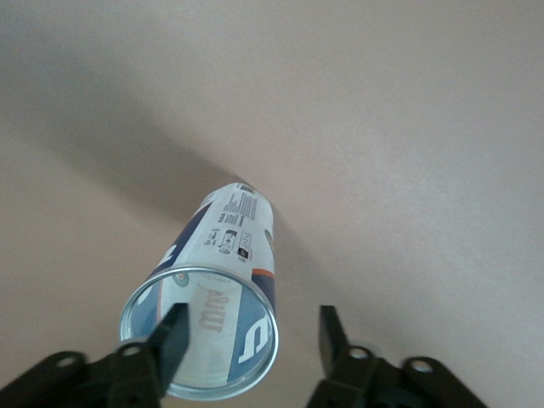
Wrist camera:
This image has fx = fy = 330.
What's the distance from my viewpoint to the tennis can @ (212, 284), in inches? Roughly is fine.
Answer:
About 9 inches.
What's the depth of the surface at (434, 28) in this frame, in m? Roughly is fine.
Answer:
It's about 0.31 metres away.
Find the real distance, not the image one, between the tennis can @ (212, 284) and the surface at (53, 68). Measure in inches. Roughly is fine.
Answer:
approx 11 inches
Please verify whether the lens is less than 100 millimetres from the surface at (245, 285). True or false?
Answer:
false
